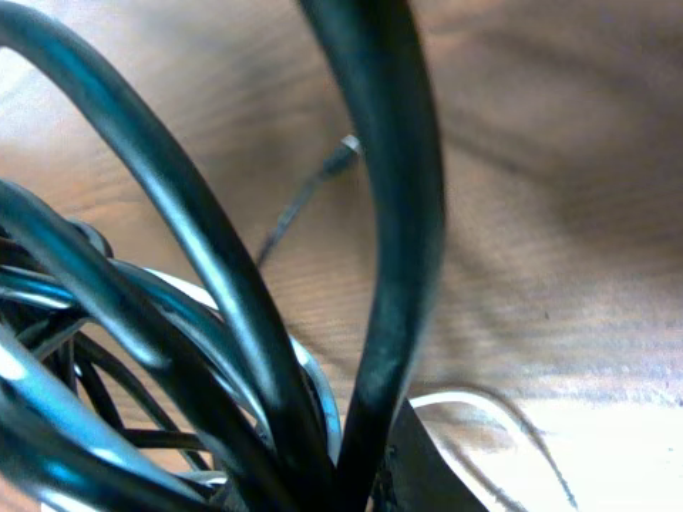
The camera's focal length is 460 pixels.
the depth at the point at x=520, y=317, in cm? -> about 19.0 centimetres
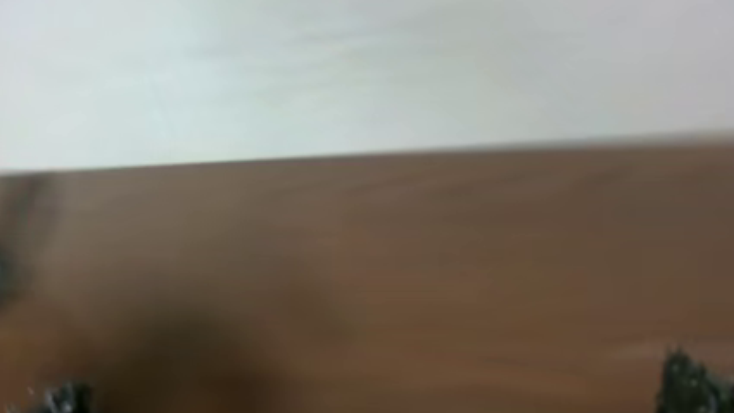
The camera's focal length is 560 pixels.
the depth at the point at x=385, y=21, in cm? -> about 58.0 centimetres
